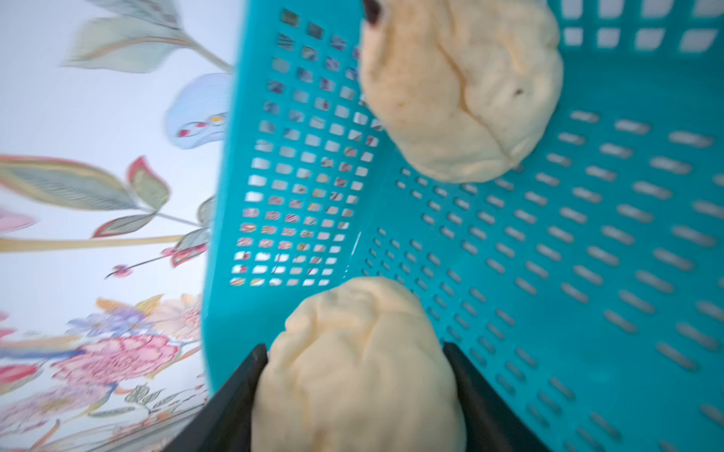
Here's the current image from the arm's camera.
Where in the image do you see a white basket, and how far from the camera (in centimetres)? I don't see the white basket anywhere in the frame.
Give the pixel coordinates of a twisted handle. I don't see a twisted handle.
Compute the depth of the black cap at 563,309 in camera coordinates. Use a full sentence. This photo doesn't show any black cap.
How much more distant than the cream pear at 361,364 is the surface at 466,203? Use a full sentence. The difference in camera distance, the surface at 466,203 minus the cream pear at 361,364, is 6.9 cm.
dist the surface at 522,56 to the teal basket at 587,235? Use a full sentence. The distance from the surface at 522,56 to the teal basket at 587,235 is 7.3 cm.
